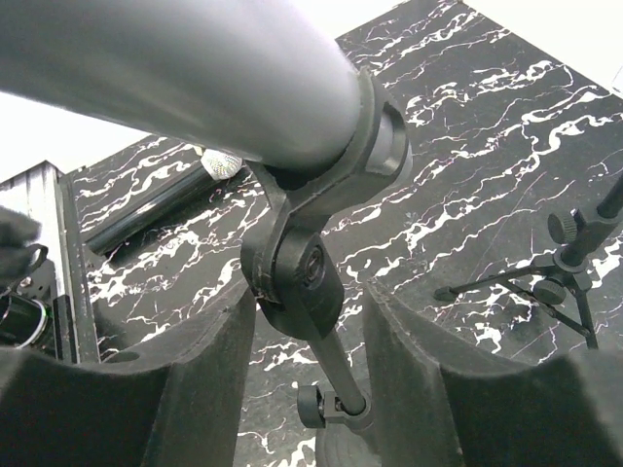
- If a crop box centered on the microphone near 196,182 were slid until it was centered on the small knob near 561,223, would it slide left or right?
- Right.
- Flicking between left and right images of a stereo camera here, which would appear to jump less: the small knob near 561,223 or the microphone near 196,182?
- The microphone.
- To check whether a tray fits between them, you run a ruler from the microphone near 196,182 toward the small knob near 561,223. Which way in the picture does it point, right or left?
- Right.
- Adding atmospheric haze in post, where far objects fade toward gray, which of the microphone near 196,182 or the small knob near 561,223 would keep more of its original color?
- The small knob.
